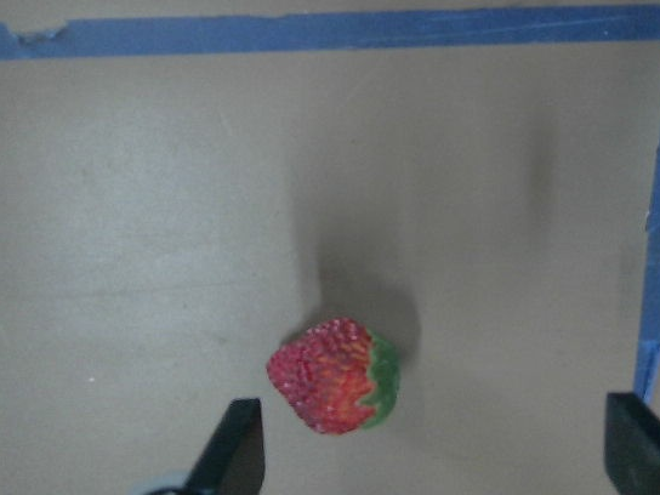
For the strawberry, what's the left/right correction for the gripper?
1.0 in left

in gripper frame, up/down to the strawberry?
0.5 in up

